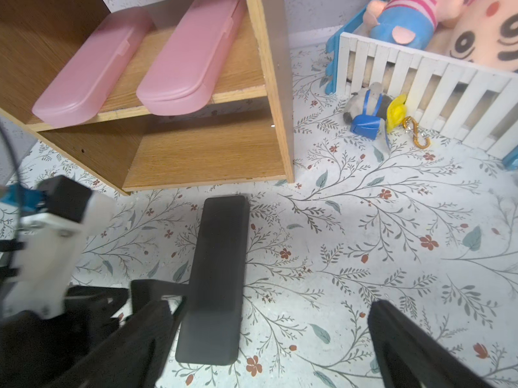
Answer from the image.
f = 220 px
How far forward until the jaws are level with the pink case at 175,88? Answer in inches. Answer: Roughly 6.1 in.
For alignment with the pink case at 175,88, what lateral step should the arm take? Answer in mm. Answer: 87 mm left.
